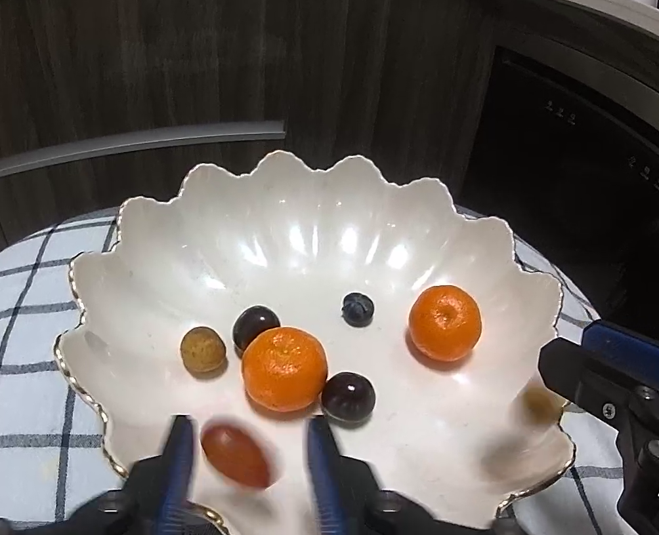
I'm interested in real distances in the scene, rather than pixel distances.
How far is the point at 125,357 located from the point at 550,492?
0.255m

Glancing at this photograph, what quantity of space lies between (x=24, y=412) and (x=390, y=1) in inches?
30.08

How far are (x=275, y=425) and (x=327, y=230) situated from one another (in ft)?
0.517

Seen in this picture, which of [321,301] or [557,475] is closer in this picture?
[557,475]

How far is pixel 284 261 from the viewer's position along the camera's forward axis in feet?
0.963

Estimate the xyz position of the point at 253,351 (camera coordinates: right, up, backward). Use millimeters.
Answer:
(-37, -41, -192)

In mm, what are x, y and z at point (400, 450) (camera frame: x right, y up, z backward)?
(41, -94, -195)

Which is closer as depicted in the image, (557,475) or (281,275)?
(557,475)

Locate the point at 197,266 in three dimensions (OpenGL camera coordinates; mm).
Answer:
(-88, 2, -262)

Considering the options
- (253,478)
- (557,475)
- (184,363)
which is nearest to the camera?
(557,475)

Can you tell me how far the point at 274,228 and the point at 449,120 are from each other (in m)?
0.648

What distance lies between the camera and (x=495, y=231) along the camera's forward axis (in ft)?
0.891

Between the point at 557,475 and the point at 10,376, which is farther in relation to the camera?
the point at 10,376

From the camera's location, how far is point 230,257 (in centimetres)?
27.7

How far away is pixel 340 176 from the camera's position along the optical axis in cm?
31.1

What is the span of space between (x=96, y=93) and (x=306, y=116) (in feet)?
1.216

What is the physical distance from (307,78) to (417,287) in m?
0.518

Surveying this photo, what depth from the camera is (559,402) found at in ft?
0.555

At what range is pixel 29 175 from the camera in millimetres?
575

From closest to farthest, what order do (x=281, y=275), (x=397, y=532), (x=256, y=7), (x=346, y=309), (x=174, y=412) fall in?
(x=397, y=532) → (x=174, y=412) → (x=346, y=309) → (x=281, y=275) → (x=256, y=7)

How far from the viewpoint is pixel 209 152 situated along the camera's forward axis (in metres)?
0.687

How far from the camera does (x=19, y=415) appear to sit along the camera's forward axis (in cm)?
16.8

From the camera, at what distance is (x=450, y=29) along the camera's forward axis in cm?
66.0
